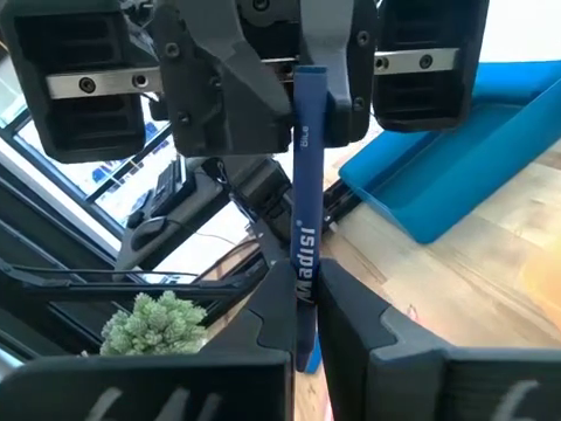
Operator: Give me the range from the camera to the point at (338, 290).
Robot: Roughly 84mm from the viewpoint.
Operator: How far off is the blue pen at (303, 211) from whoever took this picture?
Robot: 94mm or so.
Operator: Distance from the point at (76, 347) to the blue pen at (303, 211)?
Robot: roughly 606mm
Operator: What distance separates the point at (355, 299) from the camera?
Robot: I'd estimate 79mm.
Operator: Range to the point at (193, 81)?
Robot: Estimated at 140mm.
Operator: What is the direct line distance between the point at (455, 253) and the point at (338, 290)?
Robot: About 374mm, straight-line.
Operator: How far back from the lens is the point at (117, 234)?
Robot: Estimated at 3142mm.
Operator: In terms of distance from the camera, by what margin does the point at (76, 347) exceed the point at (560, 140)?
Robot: The point at (76, 347) is farther by 131mm.
